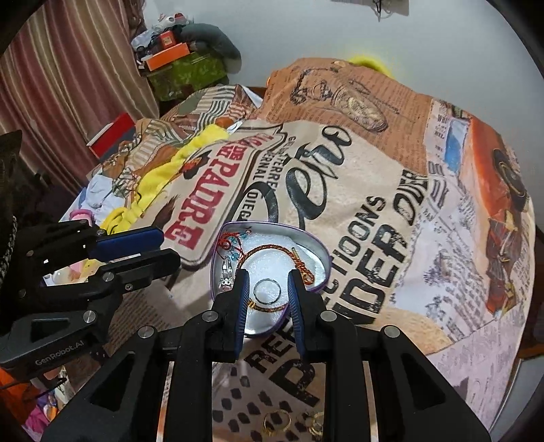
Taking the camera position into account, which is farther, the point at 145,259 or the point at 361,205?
the point at 361,205

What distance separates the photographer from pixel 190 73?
1.08m

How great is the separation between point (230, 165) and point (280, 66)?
1.32 metres

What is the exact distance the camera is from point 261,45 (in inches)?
40.39

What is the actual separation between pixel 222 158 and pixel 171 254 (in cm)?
17.6

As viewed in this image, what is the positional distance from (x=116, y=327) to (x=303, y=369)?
17.8 centimetres

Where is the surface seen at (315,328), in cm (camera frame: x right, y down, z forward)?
(2.0, 4.1, 7.4)

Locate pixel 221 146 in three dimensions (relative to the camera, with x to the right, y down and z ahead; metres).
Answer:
(-0.061, -0.110, 0.277)

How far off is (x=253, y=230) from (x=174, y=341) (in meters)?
0.13

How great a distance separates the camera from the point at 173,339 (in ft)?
0.22

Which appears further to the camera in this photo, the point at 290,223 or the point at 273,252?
the point at 290,223

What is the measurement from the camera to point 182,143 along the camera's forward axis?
2.351ft

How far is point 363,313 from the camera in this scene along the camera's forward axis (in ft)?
0.52

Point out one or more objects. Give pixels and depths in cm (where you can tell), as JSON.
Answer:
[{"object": "red-gold braided bracelet", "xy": [272, 250]}, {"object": "silver pendant", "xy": [226, 279], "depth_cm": 16.9}, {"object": "bedspread", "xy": [373, 190], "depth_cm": 21.5}, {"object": "purple heart-shaped tin", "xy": [310, 236], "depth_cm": 17.7}, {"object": "silver ring", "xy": [267, 292]}]

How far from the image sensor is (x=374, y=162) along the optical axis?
0.25m

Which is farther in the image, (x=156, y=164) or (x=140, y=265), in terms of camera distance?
(x=156, y=164)

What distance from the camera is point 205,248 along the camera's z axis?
0.690 feet

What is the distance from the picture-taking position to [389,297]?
0.16 metres
